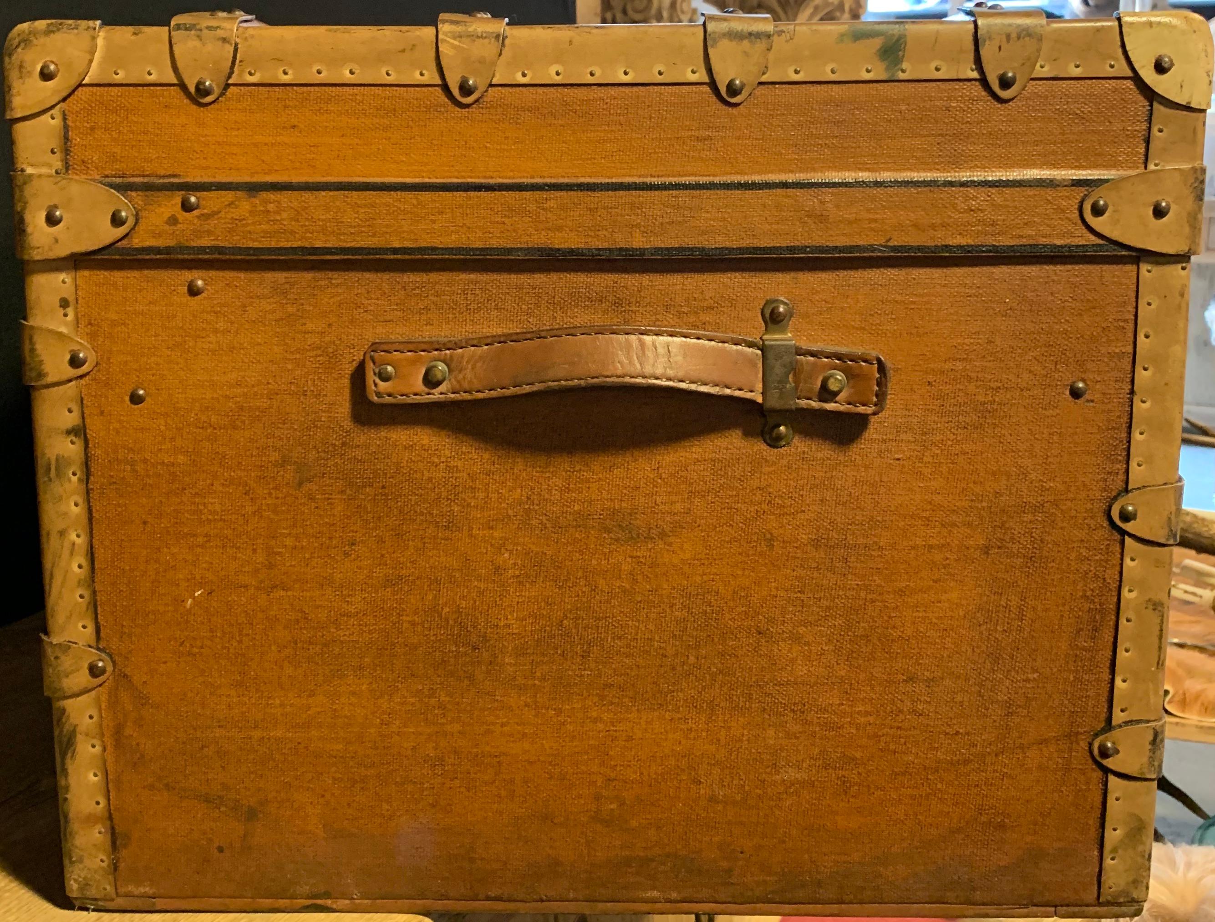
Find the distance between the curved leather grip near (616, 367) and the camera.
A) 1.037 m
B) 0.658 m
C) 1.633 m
B
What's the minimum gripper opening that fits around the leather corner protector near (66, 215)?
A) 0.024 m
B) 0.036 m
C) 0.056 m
B
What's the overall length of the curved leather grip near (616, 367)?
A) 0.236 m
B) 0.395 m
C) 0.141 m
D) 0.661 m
A
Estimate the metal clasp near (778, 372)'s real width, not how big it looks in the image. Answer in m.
0.013 m.
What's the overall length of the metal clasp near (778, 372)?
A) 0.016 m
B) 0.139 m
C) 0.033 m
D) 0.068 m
D
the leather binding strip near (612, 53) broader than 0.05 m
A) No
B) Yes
A
